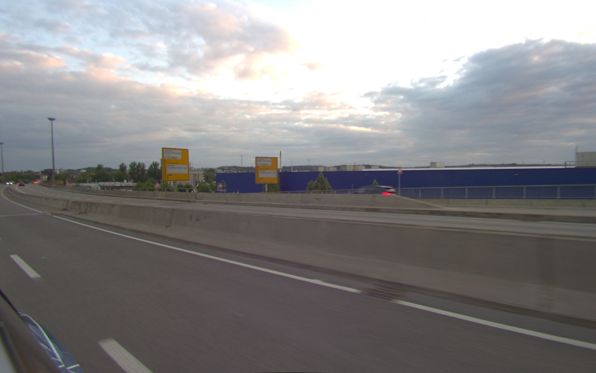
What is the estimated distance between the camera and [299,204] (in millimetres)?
19095

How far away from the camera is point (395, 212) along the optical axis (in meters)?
14.4

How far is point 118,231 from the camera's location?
1137 cm

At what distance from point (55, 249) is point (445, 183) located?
5418cm

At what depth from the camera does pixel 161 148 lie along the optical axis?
3289 cm

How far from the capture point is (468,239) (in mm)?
4569

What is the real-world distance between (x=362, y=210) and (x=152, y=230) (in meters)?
9.64

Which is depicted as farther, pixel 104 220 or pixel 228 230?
pixel 104 220

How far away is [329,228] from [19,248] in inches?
322

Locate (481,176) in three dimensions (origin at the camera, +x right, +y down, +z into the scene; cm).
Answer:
(2959, -135, 4856)

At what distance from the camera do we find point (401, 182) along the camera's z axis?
185ft

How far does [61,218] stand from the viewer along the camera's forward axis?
16.3 meters

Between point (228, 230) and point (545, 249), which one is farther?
point (228, 230)

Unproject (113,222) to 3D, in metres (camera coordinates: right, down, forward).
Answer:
(-7.54, 1.51, 12.98)

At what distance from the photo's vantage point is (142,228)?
10827 millimetres

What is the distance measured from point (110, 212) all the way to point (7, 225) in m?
4.01

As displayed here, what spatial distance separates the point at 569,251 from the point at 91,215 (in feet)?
62.4

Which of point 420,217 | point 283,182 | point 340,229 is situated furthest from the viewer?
point 283,182

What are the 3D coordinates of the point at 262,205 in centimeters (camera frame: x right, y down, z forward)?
(-202, 128, 2043)

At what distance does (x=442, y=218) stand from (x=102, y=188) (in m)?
49.7

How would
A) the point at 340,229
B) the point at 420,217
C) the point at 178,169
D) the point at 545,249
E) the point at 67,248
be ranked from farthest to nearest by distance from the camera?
the point at 178,169 → the point at 420,217 → the point at 67,248 → the point at 340,229 → the point at 545,249

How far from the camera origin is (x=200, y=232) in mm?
9213

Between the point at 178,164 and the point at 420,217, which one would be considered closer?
the point at 420,217
